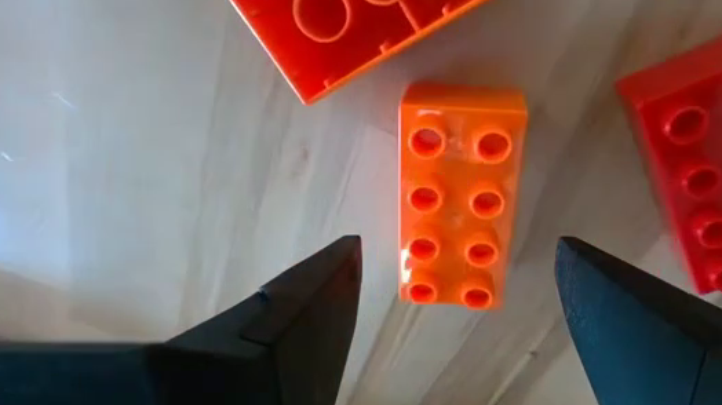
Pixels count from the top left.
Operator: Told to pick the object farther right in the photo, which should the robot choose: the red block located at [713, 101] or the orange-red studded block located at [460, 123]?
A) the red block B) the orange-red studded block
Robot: A)
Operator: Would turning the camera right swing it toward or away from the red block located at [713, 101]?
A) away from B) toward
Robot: B)
